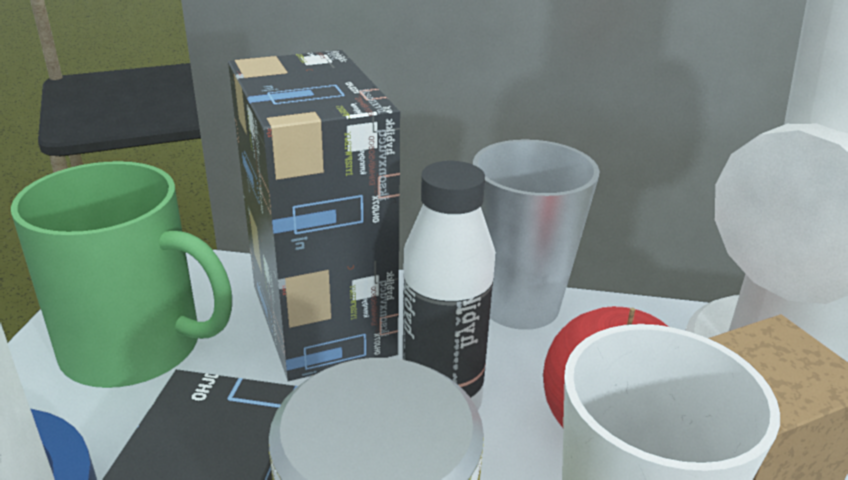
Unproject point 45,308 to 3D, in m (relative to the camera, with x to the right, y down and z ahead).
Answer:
(-0.205, 0.037, 0.408)

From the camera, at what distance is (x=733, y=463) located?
0.796ft

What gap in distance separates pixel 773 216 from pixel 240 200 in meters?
0.538

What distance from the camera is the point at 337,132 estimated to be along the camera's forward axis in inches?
14.38

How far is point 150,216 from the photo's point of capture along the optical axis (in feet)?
1.283

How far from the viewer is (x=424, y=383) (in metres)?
0.276

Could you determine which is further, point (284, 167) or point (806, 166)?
point (284, 167)

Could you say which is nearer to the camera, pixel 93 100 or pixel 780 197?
pixel 780 197

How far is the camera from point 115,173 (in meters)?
0.443

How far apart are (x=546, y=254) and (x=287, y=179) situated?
16.2 centimetres

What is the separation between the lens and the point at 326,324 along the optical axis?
0.423 meters

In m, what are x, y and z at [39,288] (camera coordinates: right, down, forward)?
(-0.204, 0.026, 0.401)

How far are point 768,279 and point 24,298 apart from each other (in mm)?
1847

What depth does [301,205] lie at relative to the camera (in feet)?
1.241

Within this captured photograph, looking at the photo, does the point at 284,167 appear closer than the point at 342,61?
Yes

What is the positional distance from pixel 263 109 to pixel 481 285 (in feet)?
0.448

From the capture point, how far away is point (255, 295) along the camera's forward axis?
0.504 metres

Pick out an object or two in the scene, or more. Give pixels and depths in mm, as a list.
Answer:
- box (320,206): 383 mm
- bottle (449,277): 358 mm
